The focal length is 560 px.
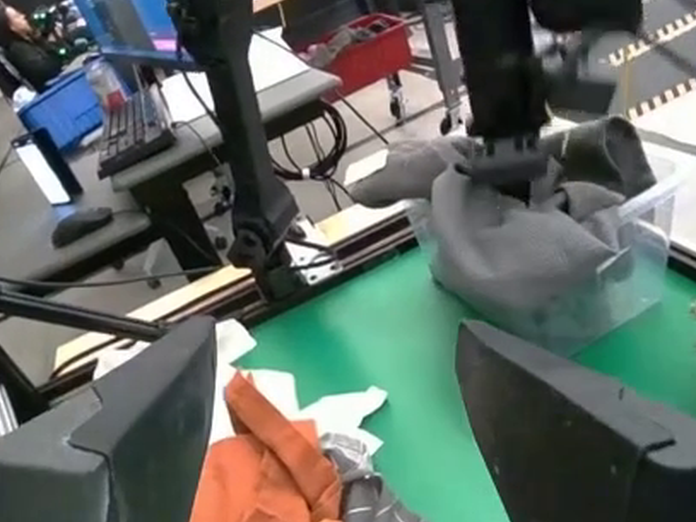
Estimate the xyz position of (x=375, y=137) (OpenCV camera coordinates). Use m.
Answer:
(0.140, -0.663, 3.002)

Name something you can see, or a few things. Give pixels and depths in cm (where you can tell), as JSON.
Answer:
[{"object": "dark grey towel", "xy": [520, 243], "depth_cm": 47.8}, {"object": "clear bin", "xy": [648, 209]}]

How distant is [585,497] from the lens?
0.07m

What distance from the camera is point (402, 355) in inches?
24.28

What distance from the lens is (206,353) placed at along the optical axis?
91 millimetres

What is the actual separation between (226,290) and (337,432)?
1.068 ft

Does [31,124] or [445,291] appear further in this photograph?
[31,124]

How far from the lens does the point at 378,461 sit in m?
0.52

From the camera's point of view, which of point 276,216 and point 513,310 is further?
point 276,216

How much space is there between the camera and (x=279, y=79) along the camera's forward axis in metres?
1.06

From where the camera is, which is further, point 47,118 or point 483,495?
point 47,118

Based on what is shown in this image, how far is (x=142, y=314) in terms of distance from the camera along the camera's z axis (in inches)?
32.08

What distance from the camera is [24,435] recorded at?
0.189 ft

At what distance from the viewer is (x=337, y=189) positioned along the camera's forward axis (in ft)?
5.36

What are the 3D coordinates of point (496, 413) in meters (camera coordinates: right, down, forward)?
(0.024, 0.025, 0.093)

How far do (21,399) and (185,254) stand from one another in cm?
41.8

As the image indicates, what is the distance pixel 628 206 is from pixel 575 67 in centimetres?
12.0

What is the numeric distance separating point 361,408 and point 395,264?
0.24 m
